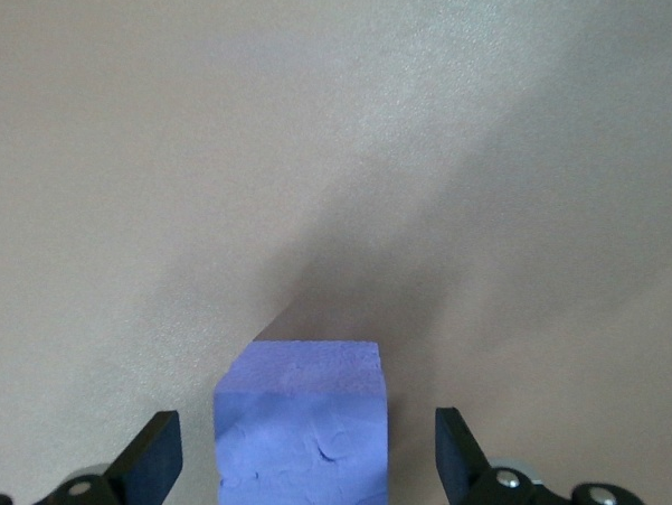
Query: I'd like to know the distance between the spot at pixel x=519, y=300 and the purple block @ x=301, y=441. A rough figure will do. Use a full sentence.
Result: The vector from the spot at pixel x=519, y=300 to the purple block @ x=301, y=441 has a length of 0.11 metres.
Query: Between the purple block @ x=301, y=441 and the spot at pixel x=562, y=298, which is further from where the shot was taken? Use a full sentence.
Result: From the camera's viewpoint, the farther of the spot at pixel x=562, y=298 and the purple block @ x=301, y=441 is the spot at pixel x=562, y=298.
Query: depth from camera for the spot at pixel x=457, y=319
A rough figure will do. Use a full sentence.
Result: From where the picture was taken, the spot at pixel x=457, y=319 is about 0.20 metres away.
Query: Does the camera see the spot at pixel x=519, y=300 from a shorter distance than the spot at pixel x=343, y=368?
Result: No
